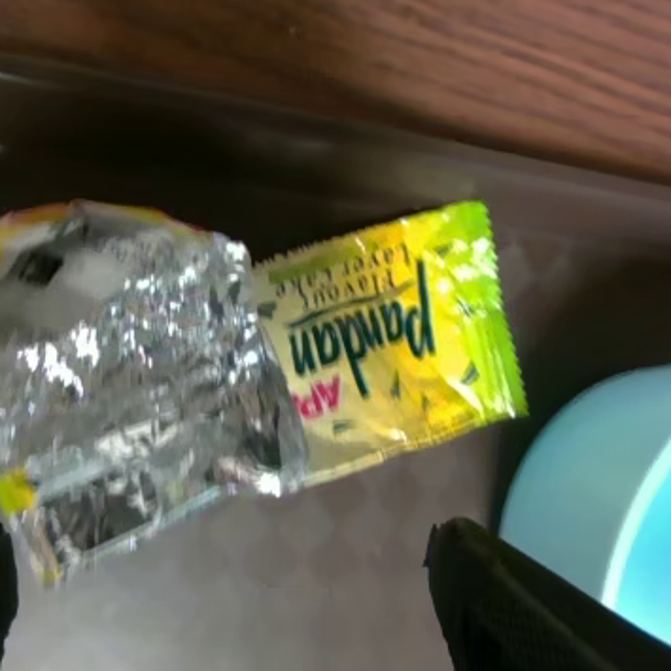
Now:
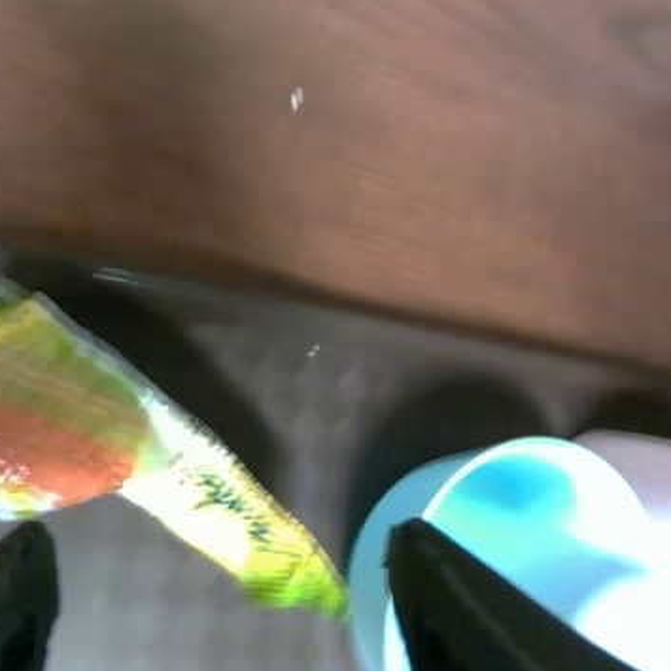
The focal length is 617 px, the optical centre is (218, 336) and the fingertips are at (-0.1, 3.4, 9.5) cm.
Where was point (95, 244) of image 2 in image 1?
[140, 60]
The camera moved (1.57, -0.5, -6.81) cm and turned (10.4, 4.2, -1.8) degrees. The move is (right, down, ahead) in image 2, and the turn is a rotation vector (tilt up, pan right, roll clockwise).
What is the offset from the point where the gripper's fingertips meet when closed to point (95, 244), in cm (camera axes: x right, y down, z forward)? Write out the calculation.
Same point in image 1: (140, 60)
Lens distortion: small
Without the rotation = (140, 60) rotated by (-10.4, -4.2, 1.8) degrees = (106, 181)
Disparity in y = 181 − 244 = -63 px
Pixels from centre = 181 − 336 = -155 px
Depth = (focal length × move down − pixels from centre × move ahead) ÷ disparity = (617 × (-0.5) − (-155) × (-6.81)) ÷ (-63) = (-308.5 − 1055.55) ÷ (-63) = -1364.05 ÷ (-63) = 21.7 cm
Right of the camera = (x − centre x) × depth ÷ focal length = (95 − 218) × 21.7 ÷ 617 = -4.3 cm
Down from the camera = (y − centre y) × depth ÷ focal length = (244 − 336) × 21.7 ÷ 617 = -3.2 cm
From the fingertips = (right, down, depth) − fingertips = (-4.3, -3.2, 21.7) − (-0.1, 3.4, 9.5) = (-4.2, -6.6, 12.2) cm
Between the fingers? no
